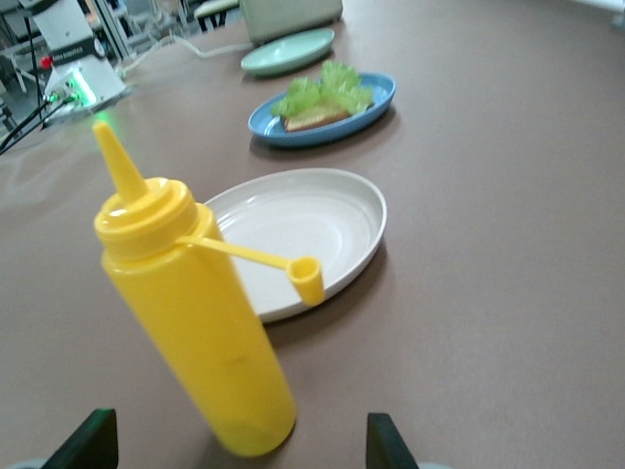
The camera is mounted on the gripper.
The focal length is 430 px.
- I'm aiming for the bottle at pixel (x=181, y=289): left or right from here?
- left
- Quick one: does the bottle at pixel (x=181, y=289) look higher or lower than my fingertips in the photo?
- higher
